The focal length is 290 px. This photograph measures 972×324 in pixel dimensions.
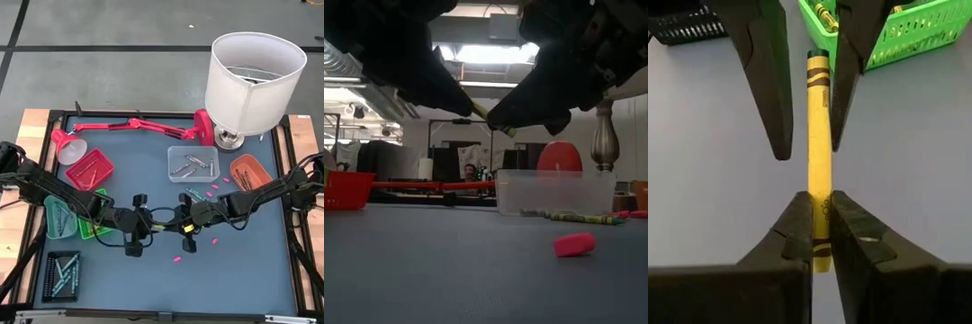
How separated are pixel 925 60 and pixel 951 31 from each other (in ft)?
0.106

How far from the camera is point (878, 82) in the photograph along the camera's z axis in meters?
0.278

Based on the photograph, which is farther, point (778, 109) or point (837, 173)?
point (837, 173)

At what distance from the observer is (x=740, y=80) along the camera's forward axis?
0.307m

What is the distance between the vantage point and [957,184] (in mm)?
210

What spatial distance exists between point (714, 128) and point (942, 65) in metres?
0.221

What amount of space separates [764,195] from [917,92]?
162 mm

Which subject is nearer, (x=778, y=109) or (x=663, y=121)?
(x=778, y=109)

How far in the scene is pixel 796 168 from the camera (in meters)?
0.233

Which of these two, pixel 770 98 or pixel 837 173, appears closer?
pixel 770 98

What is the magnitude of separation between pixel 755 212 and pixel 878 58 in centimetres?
17.8

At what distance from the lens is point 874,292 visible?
0.204ft

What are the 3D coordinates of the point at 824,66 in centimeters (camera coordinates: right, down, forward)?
(0.5, -3.5, 10.7)

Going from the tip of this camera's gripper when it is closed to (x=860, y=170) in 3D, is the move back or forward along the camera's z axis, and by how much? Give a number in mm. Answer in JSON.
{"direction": "forward", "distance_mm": 116}

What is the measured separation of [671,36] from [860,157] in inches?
11.14

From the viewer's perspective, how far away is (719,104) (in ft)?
0.947

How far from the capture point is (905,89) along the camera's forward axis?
0.269m

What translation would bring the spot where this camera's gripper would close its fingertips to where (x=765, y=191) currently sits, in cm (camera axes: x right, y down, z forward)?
(-3.8, 0.4, 11.5)

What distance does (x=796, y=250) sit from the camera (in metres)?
0.065

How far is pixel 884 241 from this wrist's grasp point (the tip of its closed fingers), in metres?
0.041

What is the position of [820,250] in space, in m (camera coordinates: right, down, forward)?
(0.003, 0.030, 0.102)

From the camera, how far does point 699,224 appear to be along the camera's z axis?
0.215 meters

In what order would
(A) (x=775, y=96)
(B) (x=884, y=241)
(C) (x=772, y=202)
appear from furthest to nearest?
(C) (x=772, y=202) > (A) (x=775, y=96) > (B) (x=884, y=241)

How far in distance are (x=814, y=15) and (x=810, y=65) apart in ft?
0.551

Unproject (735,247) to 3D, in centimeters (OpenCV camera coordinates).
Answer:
(-5.3, 5.9, 20.2)

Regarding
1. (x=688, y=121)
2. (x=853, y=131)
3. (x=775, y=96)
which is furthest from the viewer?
(x=688, y=121)

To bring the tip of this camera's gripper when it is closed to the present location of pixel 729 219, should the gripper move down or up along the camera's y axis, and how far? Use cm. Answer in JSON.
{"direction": "down", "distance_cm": 2.4}
